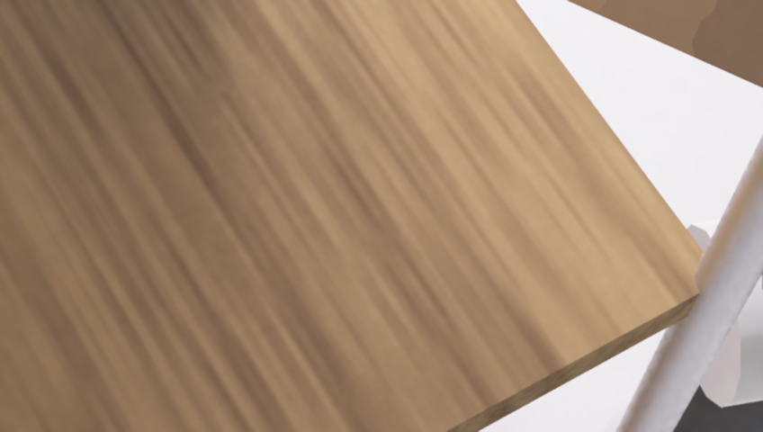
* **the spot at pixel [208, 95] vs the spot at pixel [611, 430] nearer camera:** the spot at pixel [208, 95]
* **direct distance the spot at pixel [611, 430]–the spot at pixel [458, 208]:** 280 mm
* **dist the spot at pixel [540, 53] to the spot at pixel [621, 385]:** 307 mm
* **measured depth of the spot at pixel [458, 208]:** 516 mm
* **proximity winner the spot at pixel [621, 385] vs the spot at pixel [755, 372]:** the spot at pixel [755, 372]
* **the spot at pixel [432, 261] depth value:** 508 mm
